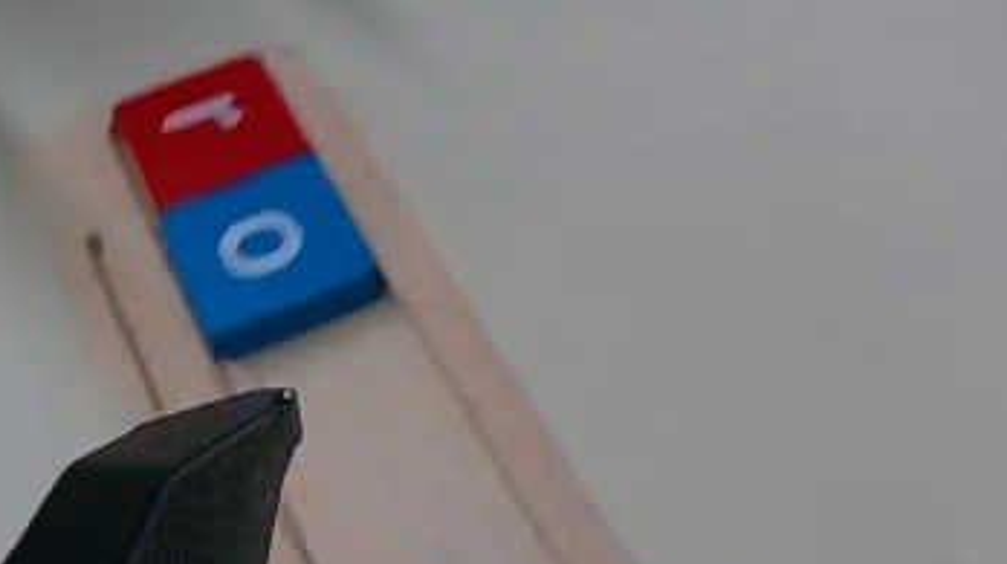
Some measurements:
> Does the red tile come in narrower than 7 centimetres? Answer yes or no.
Yes.
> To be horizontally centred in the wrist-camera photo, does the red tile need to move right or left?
Right.
